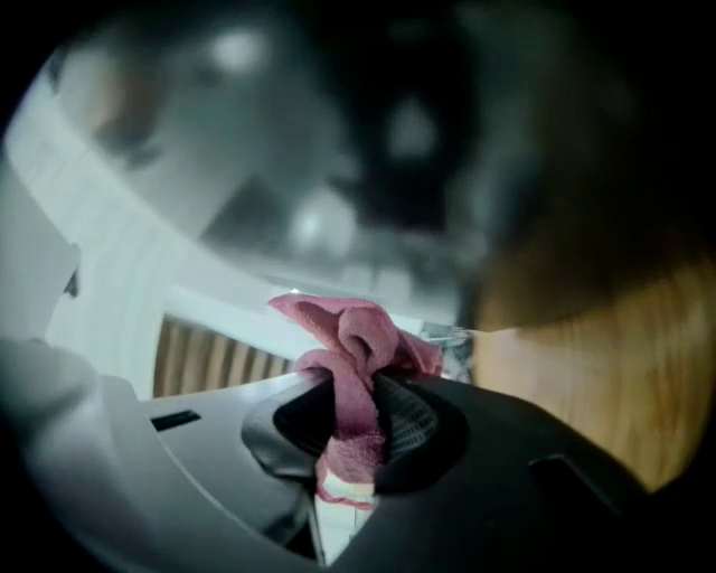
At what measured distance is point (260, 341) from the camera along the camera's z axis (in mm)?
977

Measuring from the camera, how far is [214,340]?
160.5cm

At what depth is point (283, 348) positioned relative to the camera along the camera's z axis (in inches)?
38.34

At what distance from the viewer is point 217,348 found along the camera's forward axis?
5.328 feet

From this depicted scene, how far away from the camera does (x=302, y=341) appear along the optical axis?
106.3 cm

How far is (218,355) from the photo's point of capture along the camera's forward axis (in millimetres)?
1631

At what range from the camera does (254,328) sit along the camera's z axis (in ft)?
3.379

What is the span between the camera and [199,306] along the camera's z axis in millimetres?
1030

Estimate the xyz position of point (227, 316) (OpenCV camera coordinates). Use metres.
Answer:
(-0.908, 0.226, 1.036)

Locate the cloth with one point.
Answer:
(351, 368)

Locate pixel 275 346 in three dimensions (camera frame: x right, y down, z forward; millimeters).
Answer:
(-495, 389, 974)
